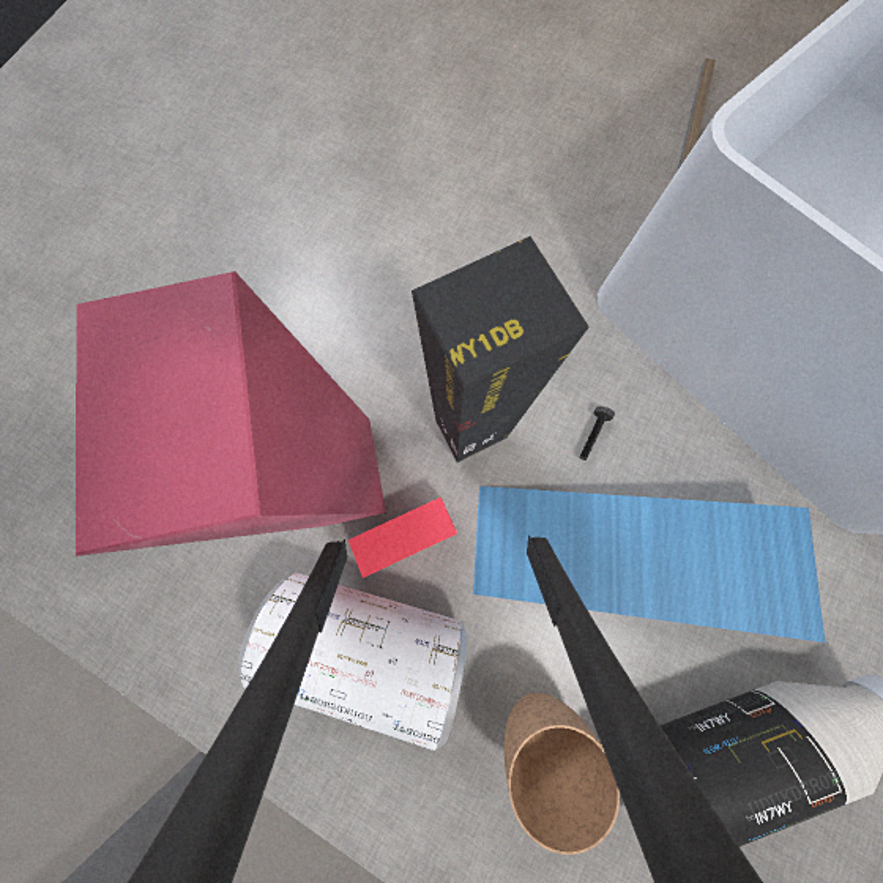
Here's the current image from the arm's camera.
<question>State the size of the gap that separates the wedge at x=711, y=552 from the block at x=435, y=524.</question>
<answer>15 millimeters.</answer>
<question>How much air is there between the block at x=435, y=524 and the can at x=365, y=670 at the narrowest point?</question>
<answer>8 millimeters.</answer>
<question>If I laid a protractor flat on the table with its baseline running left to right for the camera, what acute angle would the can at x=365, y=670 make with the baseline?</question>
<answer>15 deg.</answer>
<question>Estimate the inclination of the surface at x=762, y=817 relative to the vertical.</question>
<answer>80 deg.</answer>
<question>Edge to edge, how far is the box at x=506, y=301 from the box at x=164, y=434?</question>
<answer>52 millimeters.</answer>
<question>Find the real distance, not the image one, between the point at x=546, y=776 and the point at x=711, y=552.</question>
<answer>176 millimeters.</answer>
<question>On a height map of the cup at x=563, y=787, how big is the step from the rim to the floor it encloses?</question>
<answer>52 millimeters.</answer>
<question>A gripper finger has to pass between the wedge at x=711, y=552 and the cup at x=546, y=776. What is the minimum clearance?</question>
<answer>53 millimeters.</answer>
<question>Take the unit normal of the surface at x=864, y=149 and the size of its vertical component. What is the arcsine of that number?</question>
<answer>90 deg.</answer>
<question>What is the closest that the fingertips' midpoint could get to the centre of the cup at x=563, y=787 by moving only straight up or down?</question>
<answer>142 millimeters.</answer>
